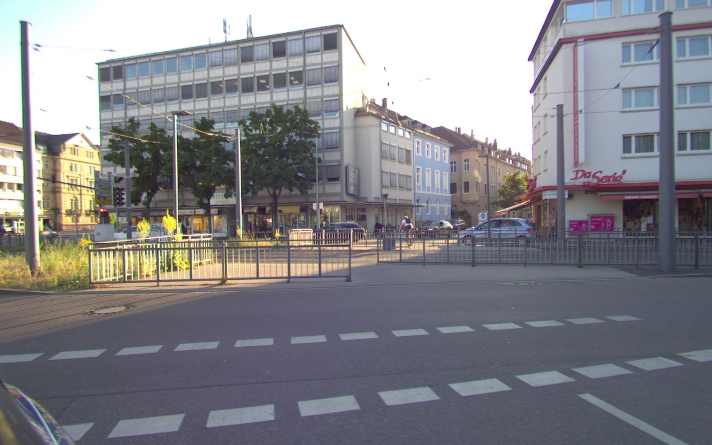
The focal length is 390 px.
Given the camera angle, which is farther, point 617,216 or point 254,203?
point 254,203

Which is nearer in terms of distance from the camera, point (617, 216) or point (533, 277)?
point (533, 277)

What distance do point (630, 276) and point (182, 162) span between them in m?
32.0

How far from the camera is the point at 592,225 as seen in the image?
24950mm

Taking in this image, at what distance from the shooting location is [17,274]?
30.4ft

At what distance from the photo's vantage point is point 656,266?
10578mm

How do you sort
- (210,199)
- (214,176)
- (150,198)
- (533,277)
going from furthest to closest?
(150,198) > (210,199) > (214,176) > (533,277)

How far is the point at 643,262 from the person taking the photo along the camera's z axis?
12162 millimetres

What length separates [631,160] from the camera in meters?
24.9

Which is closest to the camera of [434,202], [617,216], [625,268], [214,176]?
[625,268]

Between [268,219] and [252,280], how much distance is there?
32.1 m

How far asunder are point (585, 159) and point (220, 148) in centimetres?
2886

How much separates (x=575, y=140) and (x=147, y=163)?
1355 inches

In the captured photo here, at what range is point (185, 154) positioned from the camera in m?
35.2

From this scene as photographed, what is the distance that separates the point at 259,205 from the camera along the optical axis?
39293mm

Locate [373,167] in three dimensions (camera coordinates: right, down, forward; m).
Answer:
(1.81, -5.68, 41.33)

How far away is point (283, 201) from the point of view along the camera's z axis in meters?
38.6

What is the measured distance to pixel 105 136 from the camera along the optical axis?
144 ft

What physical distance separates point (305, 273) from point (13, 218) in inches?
3421

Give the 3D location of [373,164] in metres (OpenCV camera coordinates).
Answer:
(1.82, -6.05, 41.39)

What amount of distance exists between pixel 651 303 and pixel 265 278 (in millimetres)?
7380

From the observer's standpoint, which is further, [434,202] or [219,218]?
[434,202]

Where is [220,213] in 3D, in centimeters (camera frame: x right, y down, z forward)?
(-1563, -98, 4427)
